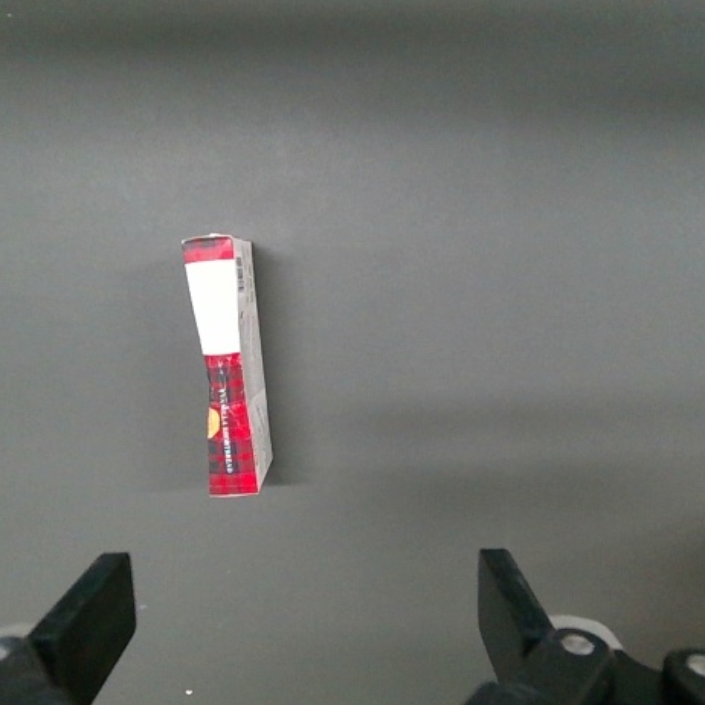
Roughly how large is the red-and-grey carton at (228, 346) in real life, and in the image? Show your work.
Real size ≈ 21.5 cm
Endpoints: (215, 233), (245, 494)
Size in pixels = sqrt((245 - 215)^2 + (494 - 233)^2) = 263 px
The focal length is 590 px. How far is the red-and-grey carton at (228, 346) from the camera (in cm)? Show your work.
Distance = focal length * real size / size in pixels = 590 * 21.5 / 263 = 48.2 cm
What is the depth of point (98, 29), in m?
0.483
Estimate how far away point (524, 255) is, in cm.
51.6
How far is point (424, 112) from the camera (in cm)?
49.3
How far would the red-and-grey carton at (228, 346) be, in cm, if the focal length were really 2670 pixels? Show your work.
Distance = focal length * real size / size in pixels = 2670 * 21.5 / 263 = 218.3 cm
